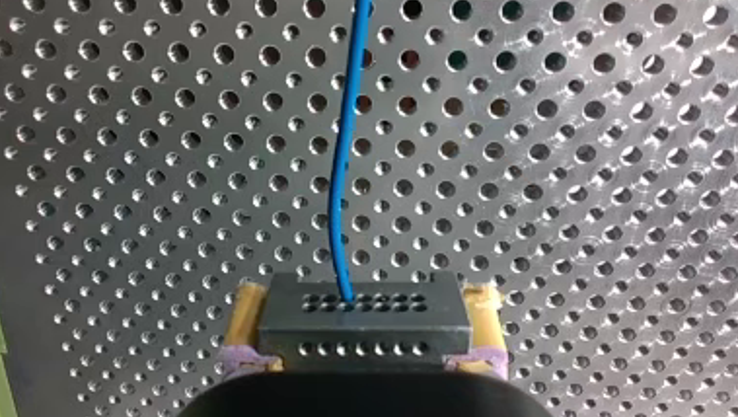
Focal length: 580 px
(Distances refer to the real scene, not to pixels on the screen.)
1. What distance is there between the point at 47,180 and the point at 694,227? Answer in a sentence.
I'd say 313 mm.
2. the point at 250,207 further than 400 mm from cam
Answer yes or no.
No
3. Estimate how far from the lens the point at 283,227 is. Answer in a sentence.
It's roughly 293 mm from the lens.
